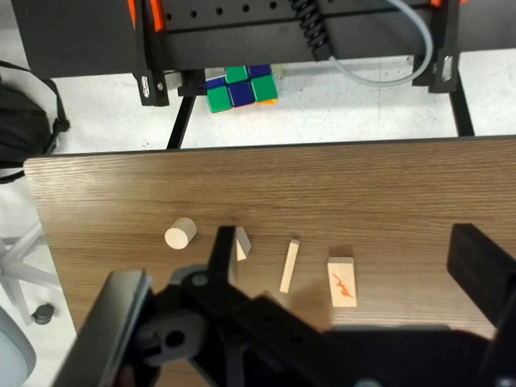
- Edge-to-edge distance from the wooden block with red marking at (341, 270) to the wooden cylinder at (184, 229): 16 cm
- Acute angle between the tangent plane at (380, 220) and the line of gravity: 90 deg
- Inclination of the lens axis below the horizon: 62 deg
